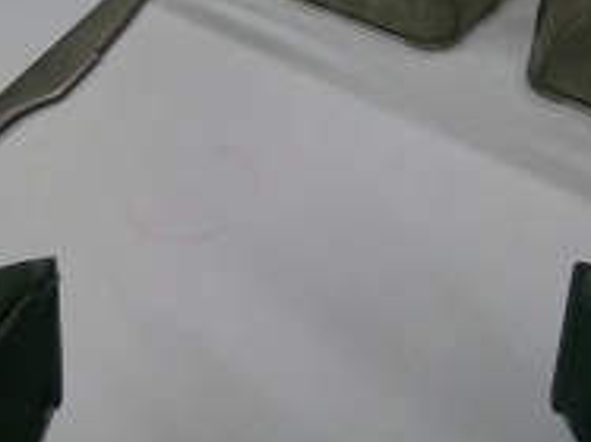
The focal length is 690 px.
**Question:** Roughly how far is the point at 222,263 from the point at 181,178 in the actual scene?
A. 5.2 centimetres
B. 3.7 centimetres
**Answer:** B

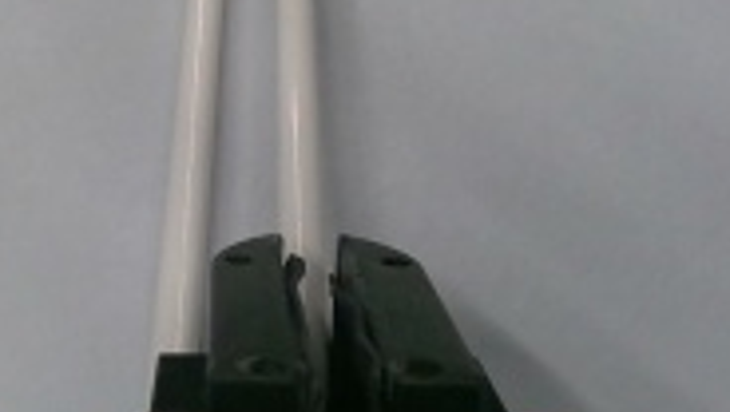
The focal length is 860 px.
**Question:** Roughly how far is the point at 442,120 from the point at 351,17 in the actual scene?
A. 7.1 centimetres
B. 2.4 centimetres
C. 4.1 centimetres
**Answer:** B

